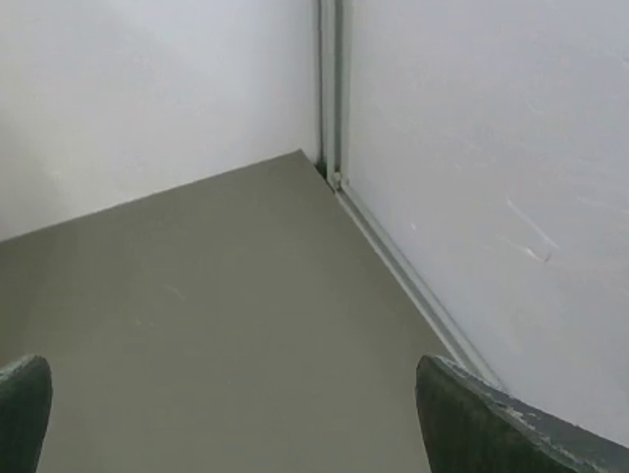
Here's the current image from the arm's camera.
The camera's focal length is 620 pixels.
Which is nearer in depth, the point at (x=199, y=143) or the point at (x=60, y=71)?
Going with the point at (x=60, y=71).
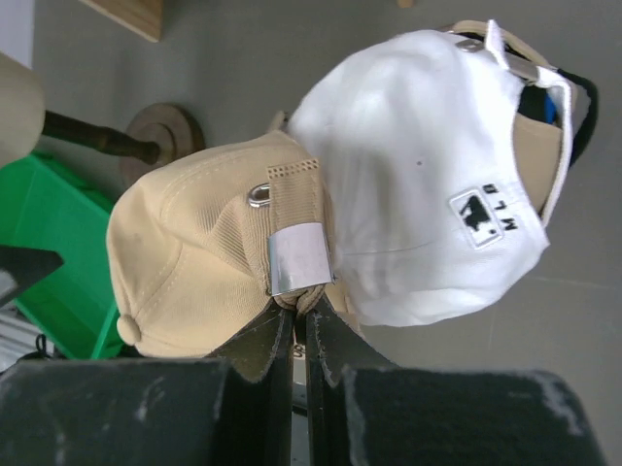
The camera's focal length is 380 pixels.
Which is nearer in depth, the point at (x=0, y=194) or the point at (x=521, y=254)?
Going with the point at (x=521, y=254).
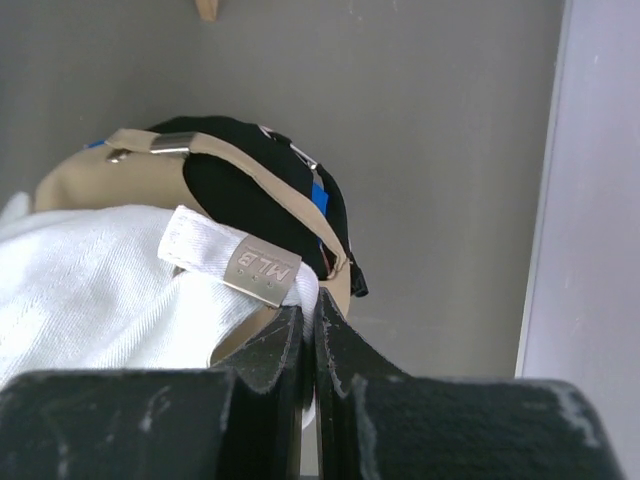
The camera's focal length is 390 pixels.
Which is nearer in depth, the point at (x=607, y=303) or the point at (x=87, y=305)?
Going with the point at (x=87, y=305).
